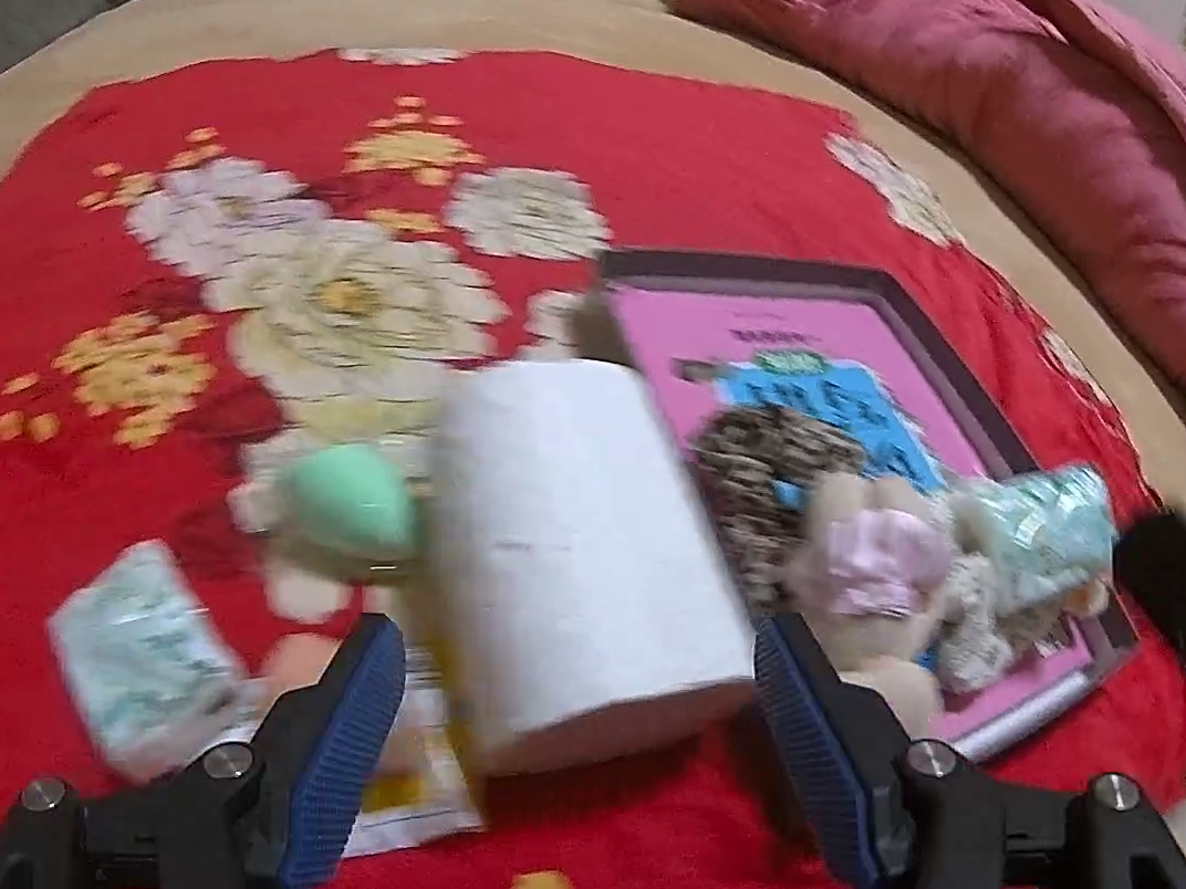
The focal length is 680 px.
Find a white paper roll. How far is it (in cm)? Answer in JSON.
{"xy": [601, 630], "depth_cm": 17.7}
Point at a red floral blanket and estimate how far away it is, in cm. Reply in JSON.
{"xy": [226, 261], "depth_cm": 36.5}
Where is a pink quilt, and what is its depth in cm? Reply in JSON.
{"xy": [1104, 132], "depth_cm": 55.4}
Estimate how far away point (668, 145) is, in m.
0.555
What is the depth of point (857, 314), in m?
0.431
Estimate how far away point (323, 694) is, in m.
0.089
